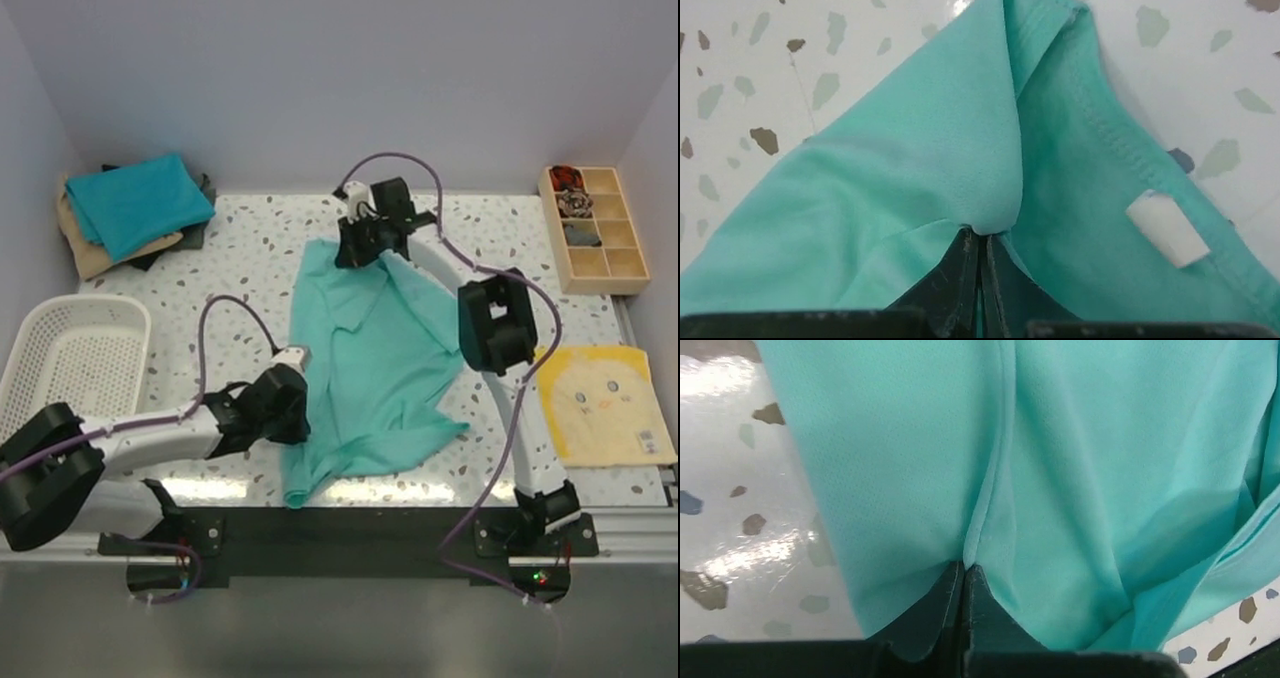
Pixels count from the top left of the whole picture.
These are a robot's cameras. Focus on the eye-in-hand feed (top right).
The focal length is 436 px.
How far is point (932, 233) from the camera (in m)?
0.17
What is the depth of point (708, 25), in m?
0.22
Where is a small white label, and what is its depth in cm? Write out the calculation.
Pixel: (1167, 229)
Edges: (1141, 195), (1193, 261)
Apparent size = sqrt((1193 - 1141)^2 + (261 - 195)^2) = 84 px
True size ≈ 2.8 cm
Depth = focal length * true size / apparent size = 436 * 2.8 / 84 = 14.5 cm
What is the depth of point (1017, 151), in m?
0.15
